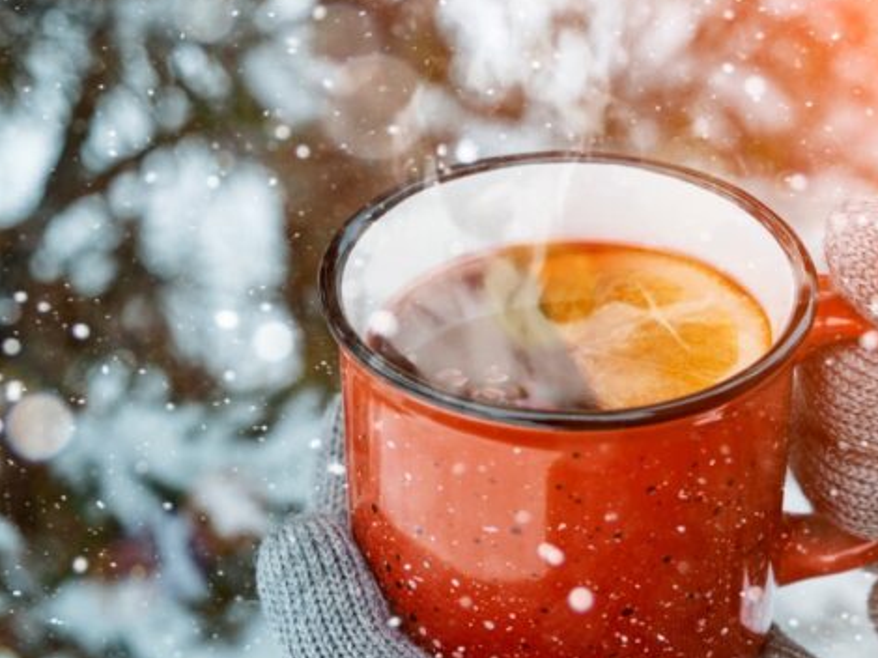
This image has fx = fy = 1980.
How far away from the viewer does the orange slice in drink sit? Use a full sentence. -> The estimated depth of the orange slice in drink from the camera is 36.0 cm.
